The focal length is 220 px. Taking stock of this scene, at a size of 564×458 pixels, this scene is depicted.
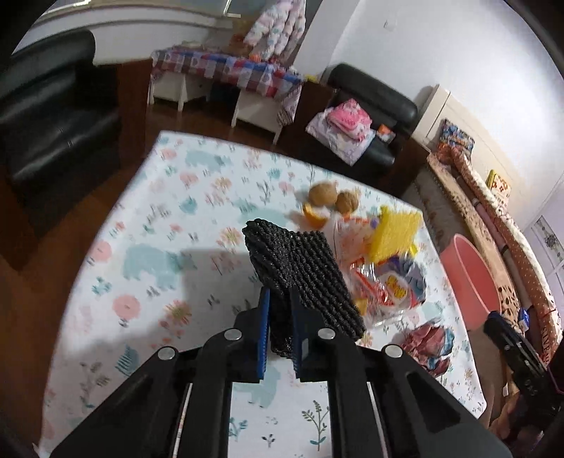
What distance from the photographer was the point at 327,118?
114.8 centimetres

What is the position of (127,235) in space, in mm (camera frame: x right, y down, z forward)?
(-142, -3, 166)

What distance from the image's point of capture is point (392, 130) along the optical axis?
1390 mm

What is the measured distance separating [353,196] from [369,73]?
6.170 ft

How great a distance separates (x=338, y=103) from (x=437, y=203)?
40.36 inches

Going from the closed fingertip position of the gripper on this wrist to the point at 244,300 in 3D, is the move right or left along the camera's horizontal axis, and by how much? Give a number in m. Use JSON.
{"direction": "left", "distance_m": 0.030}

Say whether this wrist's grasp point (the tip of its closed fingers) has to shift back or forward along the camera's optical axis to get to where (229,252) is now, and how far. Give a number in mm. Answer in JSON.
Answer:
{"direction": "forward", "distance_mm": 70}

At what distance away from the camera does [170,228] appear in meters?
0.191

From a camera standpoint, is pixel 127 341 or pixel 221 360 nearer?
pixel 221 360

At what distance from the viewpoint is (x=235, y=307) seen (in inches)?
6.63

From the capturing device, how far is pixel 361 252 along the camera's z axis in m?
0.209

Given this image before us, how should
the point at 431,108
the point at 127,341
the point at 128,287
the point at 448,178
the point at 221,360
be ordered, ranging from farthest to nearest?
the point at 431,108
the point at 448,178
the point at 128,287
the point at 127,341
the point at 221,360

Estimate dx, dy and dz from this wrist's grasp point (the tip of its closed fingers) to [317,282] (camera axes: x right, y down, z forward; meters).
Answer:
(0.024, -0.007, 0.008)

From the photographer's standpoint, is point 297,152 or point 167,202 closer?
point 167,202

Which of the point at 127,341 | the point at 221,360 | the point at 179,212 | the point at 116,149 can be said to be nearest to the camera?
the point at 221,360

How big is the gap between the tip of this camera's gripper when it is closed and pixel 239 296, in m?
0.058

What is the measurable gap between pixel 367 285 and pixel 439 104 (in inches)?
79.50

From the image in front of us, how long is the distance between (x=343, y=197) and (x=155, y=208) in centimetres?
23.8

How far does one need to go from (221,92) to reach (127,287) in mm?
2087

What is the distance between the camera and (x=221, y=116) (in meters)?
1.538

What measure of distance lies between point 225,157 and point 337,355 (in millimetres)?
289

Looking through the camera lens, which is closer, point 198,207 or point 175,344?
point 175,344

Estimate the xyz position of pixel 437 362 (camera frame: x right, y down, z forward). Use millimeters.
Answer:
(177, 139, 167)

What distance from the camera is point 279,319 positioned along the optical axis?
117 millimetres

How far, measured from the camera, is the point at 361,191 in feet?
1.174

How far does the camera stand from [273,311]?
0.117 m

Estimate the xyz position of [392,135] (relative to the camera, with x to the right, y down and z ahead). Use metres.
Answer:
(0.839, -0.778, 1.335)
